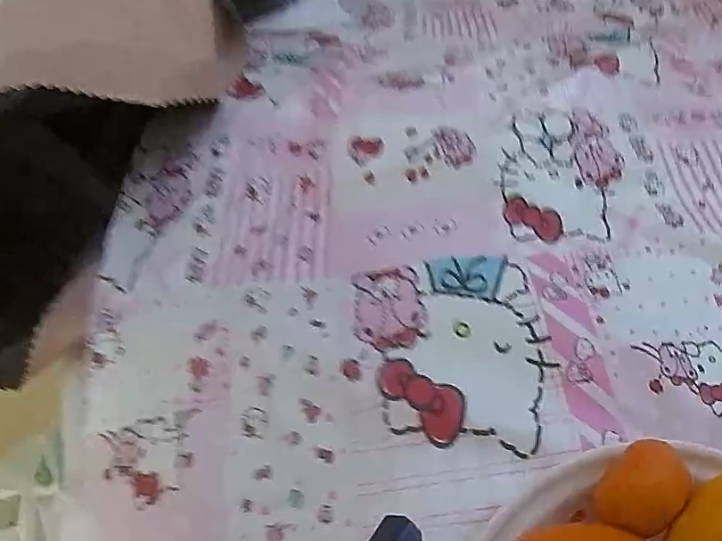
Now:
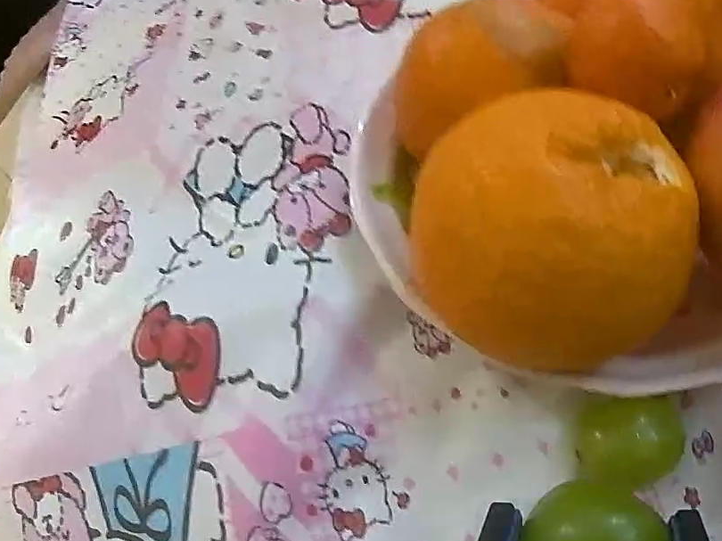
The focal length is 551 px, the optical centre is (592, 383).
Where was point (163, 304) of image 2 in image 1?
out of view
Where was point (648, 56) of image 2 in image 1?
out of view
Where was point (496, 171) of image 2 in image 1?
out of view
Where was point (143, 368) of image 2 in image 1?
out of view
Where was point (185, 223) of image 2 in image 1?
out of view
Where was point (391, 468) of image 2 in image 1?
out of view
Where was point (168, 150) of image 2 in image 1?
out of view
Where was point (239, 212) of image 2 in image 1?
out of view
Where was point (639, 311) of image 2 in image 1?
out of view
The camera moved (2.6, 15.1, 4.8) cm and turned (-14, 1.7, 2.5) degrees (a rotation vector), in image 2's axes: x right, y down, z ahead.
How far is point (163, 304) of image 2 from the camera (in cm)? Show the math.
Match in image 1: out of view, so can't triangulate
Depth ≈ 16.0 cm
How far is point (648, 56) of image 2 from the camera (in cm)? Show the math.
Match in image 1: out of view, so can't triangulate
Depth ≈ 13.9 cm
